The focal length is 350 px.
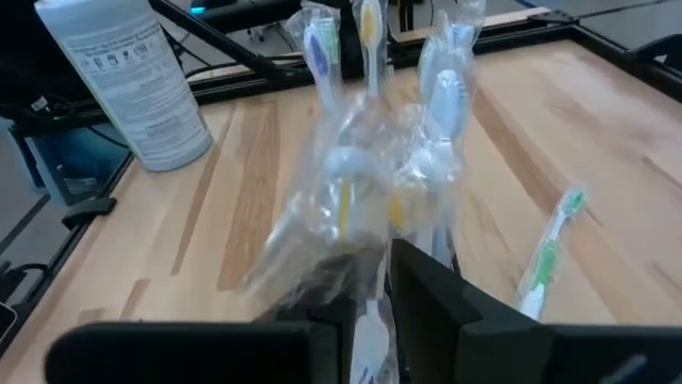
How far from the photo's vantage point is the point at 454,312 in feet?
0.20

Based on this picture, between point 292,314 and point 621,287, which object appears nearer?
point 292,314

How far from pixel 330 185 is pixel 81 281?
35.8 cm

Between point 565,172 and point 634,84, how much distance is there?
21.9cm

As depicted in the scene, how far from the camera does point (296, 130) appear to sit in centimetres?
50.5

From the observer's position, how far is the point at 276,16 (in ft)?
3.01

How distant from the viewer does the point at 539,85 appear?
1.603 feet

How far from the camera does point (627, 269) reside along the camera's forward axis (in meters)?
0.27

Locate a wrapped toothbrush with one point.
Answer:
[371, 319]

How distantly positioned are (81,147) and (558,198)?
115.6 cm

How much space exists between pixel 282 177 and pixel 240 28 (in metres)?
0.67

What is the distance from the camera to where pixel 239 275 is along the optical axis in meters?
0.33

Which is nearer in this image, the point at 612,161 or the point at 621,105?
the point at 612,161

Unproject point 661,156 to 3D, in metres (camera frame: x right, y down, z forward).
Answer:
(0.326, -0.038, 0.350)

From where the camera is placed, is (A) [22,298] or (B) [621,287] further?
(A) [22,298]

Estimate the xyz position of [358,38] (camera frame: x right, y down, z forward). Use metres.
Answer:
(0.028, -0.253, 0.563)

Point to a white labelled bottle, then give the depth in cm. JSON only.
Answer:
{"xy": [134, 79], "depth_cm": 39.8}

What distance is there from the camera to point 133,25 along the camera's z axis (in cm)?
37.8

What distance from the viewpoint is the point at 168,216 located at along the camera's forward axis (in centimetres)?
40.8
